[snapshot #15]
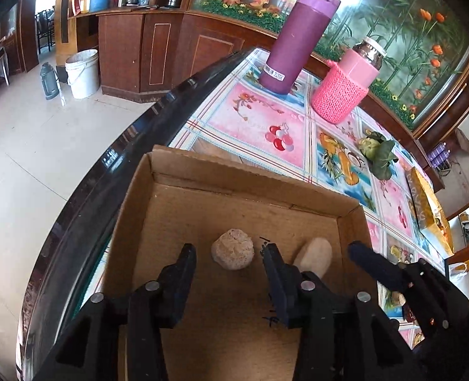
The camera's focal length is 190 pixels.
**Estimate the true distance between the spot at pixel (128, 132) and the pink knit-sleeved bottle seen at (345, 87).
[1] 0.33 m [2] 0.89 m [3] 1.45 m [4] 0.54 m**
[1] 0.33 m

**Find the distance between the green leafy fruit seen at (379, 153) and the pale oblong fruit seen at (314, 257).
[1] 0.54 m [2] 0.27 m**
[2] 0.27 m

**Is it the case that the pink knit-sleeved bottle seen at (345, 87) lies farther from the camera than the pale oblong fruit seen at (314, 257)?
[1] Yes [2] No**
[1] Yes

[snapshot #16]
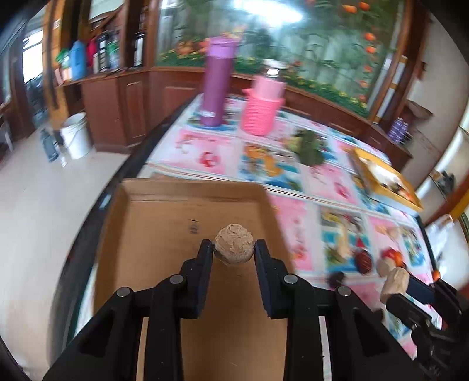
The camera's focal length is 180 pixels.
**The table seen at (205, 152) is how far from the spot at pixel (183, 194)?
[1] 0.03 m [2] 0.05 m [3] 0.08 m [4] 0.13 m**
[4] 0.13 m

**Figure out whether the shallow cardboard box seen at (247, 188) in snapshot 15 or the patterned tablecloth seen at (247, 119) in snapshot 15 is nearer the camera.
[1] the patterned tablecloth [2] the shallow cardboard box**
[2] the shallow cardboard box

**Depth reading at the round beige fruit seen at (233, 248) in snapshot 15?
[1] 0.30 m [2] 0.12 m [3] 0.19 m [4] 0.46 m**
[2] 0.12 m

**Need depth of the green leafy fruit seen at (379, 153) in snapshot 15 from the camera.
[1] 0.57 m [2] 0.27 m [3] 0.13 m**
[2] 0.27 m

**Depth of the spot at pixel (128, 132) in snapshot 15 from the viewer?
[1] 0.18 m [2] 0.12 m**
[1] 0.18 m

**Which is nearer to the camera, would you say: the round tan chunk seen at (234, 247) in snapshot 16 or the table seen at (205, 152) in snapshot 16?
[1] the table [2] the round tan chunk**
[2] the round tan chunk

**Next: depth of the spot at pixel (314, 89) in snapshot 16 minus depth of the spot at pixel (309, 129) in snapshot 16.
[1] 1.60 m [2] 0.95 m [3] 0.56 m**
[3] 0.56 m

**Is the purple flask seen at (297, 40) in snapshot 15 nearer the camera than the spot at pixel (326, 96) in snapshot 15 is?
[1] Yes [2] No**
[1] Yes

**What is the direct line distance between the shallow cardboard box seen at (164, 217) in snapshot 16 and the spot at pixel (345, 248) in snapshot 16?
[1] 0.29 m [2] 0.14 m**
[1] 0.29 m

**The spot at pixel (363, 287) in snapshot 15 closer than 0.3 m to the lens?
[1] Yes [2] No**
[1] Yes

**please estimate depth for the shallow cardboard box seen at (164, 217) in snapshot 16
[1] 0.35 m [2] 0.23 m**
[2] 0.23 m

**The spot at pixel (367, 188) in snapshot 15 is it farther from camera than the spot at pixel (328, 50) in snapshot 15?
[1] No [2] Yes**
[1] No

